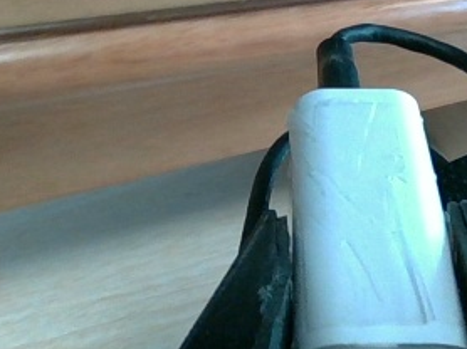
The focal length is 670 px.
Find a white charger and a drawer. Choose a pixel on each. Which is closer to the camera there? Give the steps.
White charger: pixel (380, 321), depth ≈ 7.8 cm
Drawer: pixel (44, 314), depth ≈ 33.9 cm
Comparison: 7.8 < 33.9
Closer to the camera: white charger
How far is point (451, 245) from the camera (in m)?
0.09
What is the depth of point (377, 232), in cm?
8.7
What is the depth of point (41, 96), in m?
0.21
